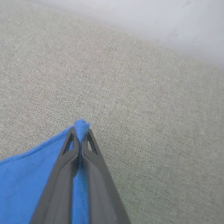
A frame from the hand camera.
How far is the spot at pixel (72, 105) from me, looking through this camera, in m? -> 0.166 meters
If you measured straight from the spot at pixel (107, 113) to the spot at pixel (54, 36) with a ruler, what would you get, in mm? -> 134 millimeters
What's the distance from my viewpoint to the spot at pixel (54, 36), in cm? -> 20.3 centimeters
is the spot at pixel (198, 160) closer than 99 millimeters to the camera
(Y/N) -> N
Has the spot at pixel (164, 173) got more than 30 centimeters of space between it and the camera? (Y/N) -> N
